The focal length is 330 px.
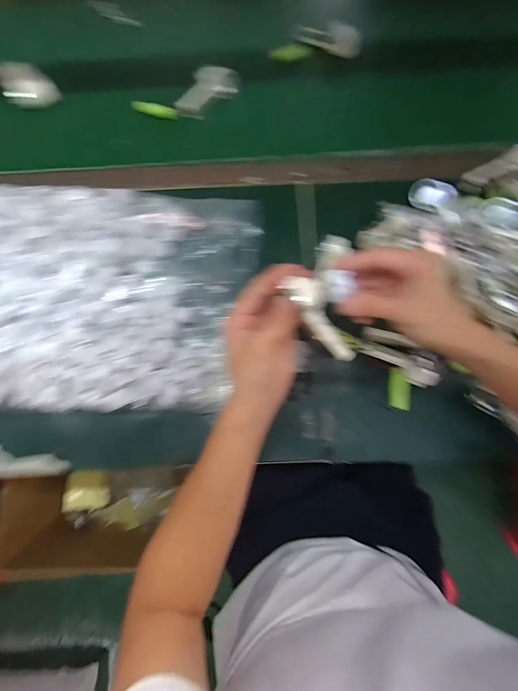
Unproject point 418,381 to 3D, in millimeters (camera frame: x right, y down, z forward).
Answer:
(193, 42, 395)

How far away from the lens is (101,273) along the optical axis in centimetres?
39.5

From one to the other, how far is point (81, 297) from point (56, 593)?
3.928 feet

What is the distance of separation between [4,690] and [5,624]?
1.269 ft

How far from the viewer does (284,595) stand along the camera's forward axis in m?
0.388

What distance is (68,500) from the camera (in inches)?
34.39

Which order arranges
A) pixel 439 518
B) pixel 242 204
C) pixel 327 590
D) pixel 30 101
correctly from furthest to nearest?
pixel 439 518, pixel 30 101, pixel 242 204, pixel 327 590

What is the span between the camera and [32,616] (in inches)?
42.07

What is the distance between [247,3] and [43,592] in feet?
5.413

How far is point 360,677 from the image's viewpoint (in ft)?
0.864

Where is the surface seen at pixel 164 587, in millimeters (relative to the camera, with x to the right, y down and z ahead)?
(-95, 240, 337)

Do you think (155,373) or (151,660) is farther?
(155,373)

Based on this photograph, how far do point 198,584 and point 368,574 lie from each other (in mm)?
195

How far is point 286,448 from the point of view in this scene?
0.412 metres

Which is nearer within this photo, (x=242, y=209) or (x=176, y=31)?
(x=242, y=209)

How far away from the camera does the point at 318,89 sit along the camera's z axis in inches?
22.64

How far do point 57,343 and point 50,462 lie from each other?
0.156m

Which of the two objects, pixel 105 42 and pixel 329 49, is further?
pixel 105 42

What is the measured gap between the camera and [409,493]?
0.492 metres

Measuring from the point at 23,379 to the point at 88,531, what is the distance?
753 millimetres

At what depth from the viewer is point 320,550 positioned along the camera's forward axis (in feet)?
1.372

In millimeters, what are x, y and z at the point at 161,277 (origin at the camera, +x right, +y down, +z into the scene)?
(-131, -93, 434)

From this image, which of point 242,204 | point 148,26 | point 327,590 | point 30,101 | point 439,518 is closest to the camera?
point 327,590
